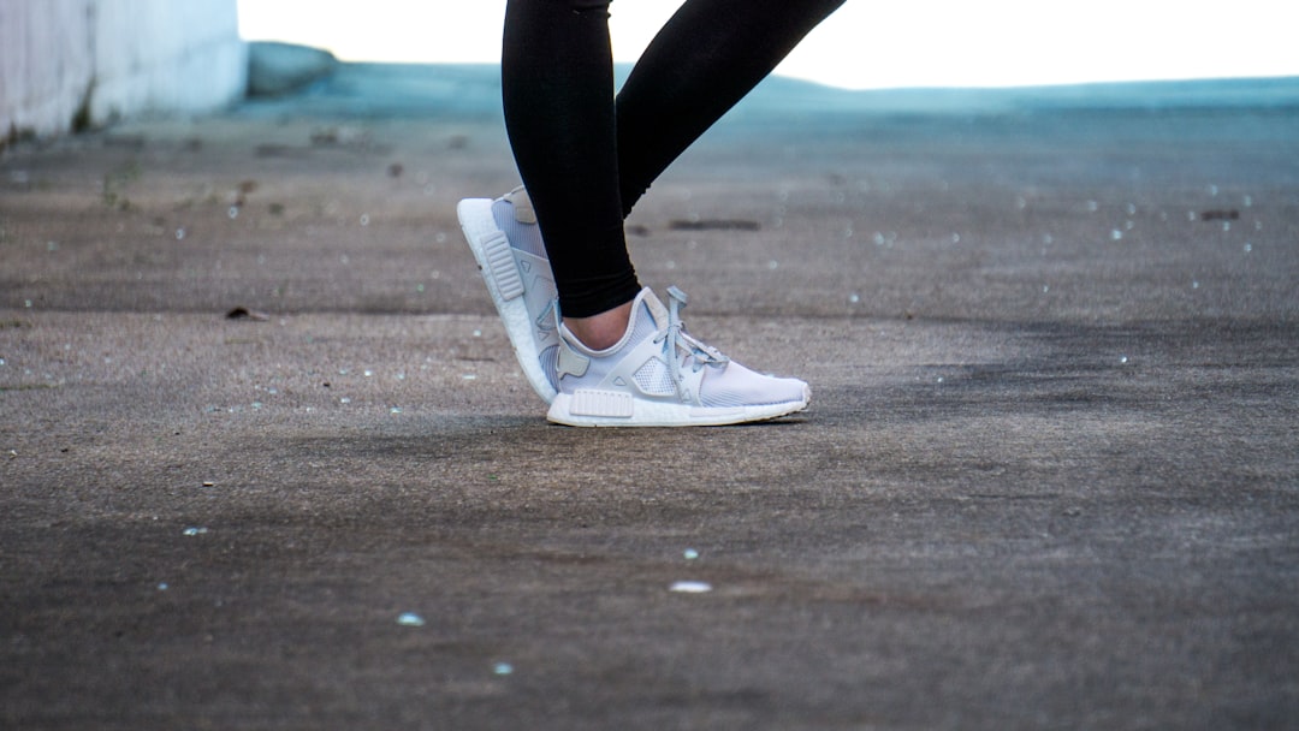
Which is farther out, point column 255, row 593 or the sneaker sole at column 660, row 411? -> the sneaker sole at column 660, row 411
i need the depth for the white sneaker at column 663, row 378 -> 8.9 ft
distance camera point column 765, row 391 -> 8.9 ft
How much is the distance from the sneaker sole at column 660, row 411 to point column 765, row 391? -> 0.4 ft
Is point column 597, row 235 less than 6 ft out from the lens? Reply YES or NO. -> NO
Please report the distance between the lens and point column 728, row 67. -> 8.9 ft
